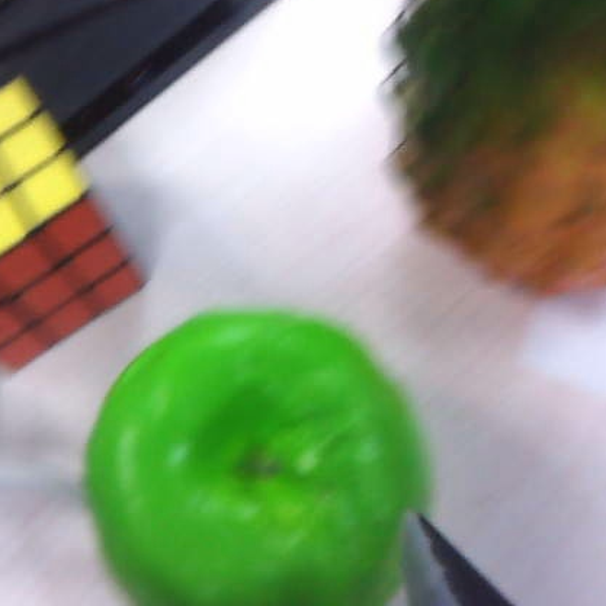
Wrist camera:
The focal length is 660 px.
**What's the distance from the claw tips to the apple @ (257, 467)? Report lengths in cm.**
4.2

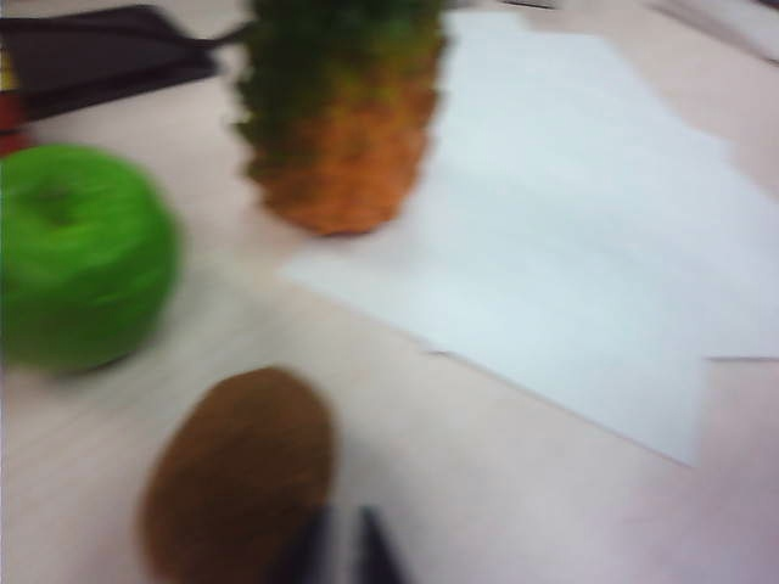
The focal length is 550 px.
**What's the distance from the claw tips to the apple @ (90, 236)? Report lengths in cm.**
13.8

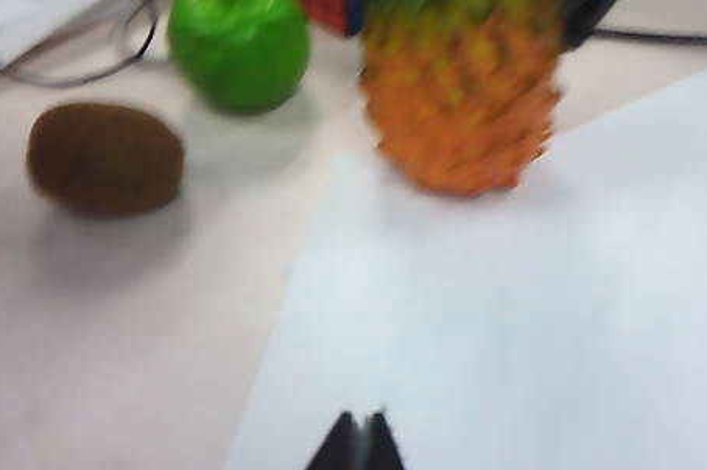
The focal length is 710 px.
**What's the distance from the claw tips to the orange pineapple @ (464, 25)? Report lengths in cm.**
22.2

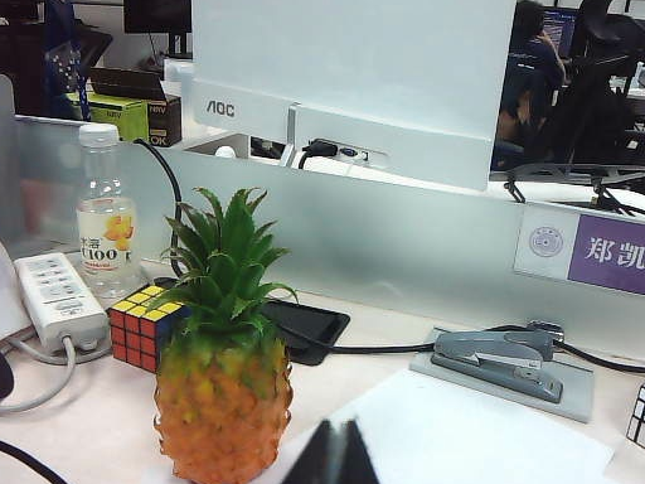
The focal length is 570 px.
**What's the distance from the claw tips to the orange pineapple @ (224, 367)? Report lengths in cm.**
32.9

